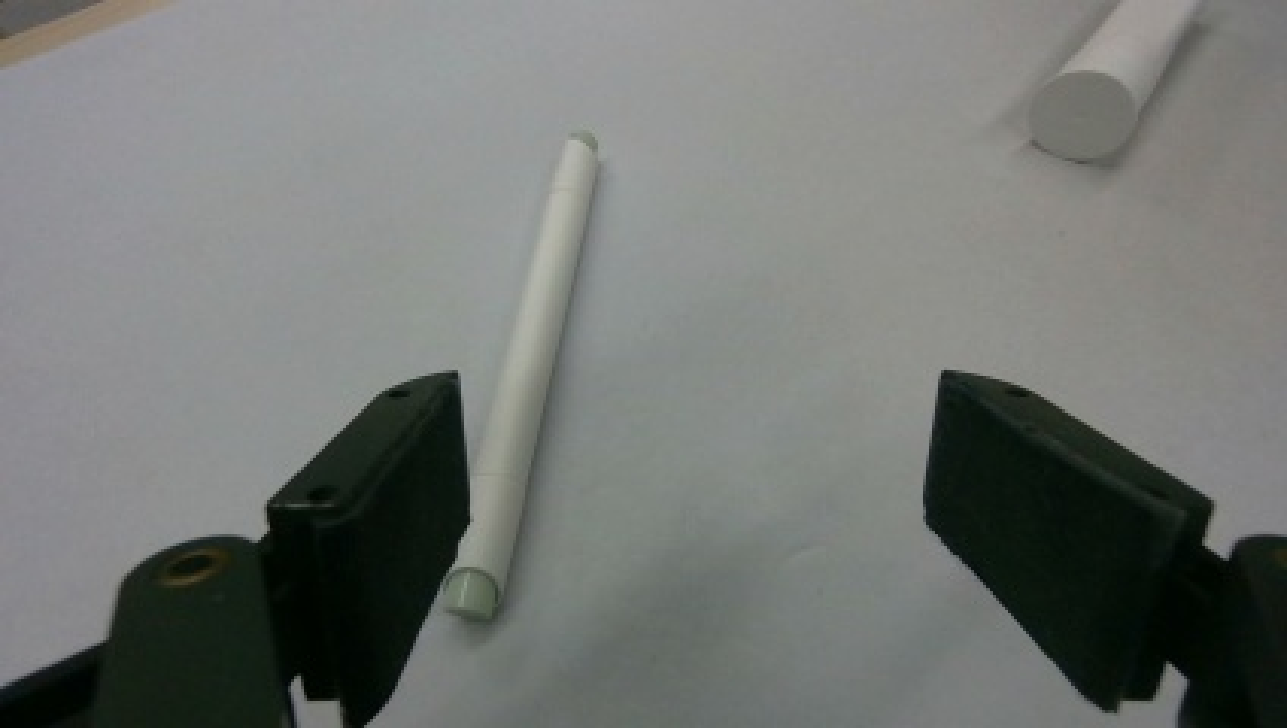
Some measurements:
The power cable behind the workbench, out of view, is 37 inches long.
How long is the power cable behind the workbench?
37 inches
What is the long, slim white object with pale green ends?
It looks like a pen or marker.
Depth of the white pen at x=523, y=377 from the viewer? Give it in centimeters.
16.6
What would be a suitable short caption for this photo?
Robot gripper over a white surface
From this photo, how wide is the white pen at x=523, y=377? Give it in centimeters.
1.3
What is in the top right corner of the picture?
A thick white cylinder
